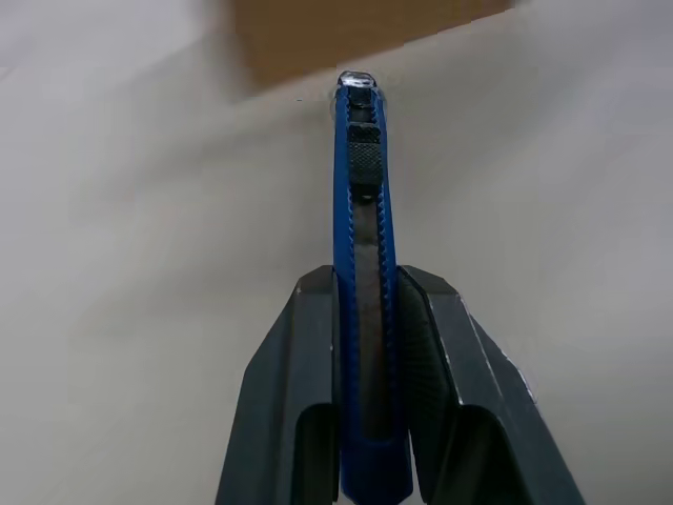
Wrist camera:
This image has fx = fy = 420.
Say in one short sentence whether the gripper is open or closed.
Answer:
The gripper is closed around the blue object.
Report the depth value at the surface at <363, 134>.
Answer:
around 11 centimetres
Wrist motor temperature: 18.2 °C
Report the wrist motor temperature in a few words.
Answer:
18.2 °C
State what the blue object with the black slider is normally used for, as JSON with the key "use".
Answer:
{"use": "cutting materials such as paper or cardboard"}
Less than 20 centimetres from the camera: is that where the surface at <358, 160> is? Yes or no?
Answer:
yes
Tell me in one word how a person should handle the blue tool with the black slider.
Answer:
Carefully
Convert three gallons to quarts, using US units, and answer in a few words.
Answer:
12 quarts
